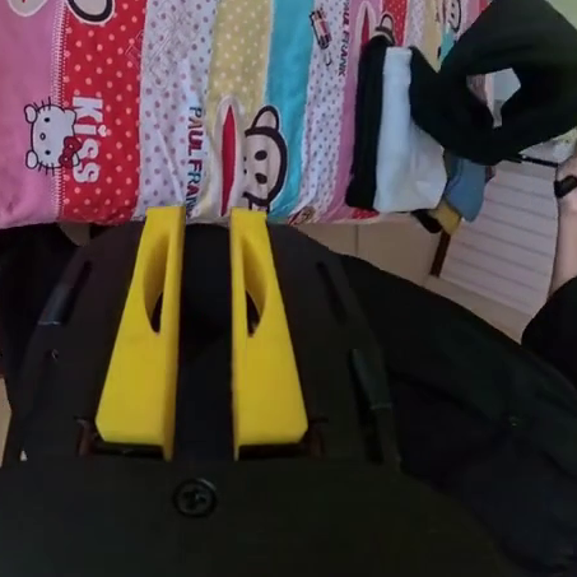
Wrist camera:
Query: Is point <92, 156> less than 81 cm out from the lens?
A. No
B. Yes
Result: B. Yes
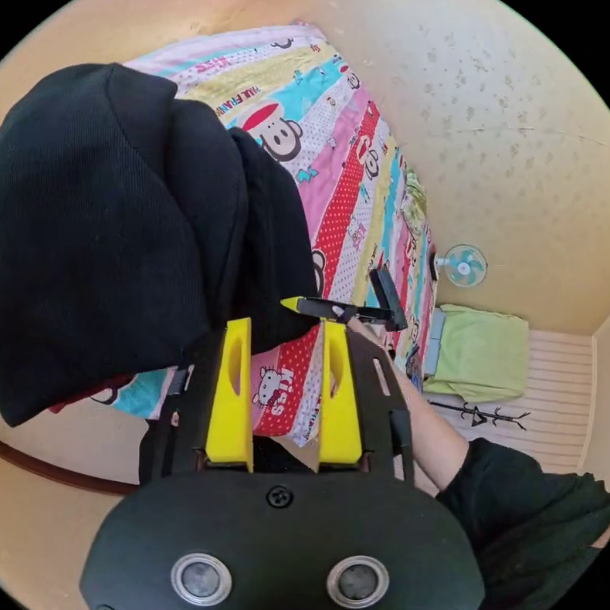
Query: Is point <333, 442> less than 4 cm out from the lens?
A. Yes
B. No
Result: B. No
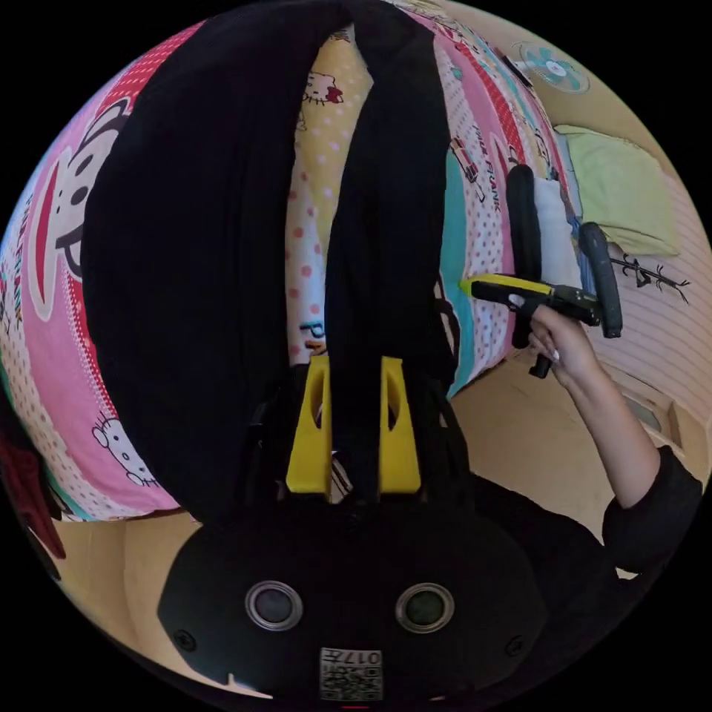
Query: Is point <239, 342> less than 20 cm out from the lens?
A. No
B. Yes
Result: B. Yes
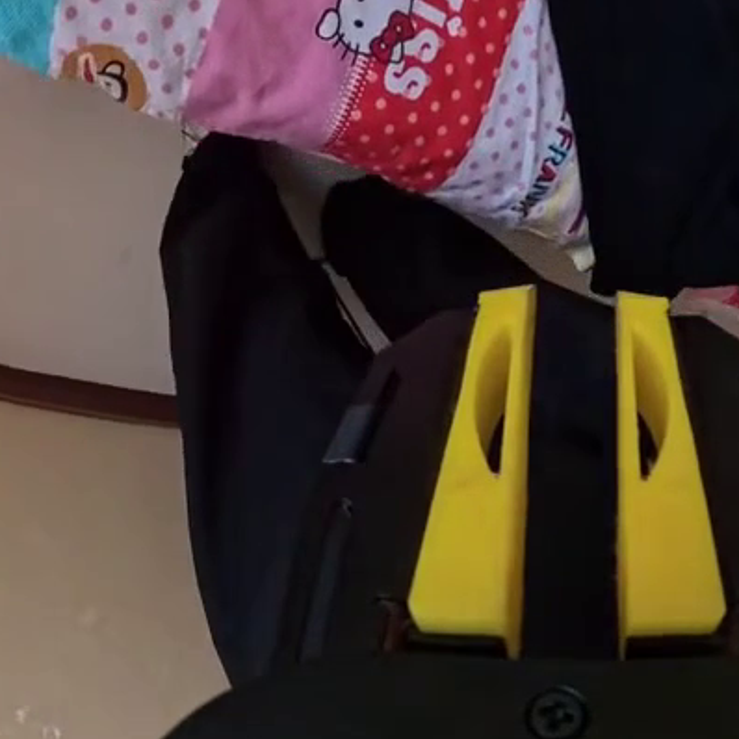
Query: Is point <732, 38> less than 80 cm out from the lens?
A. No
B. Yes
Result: B. Yes
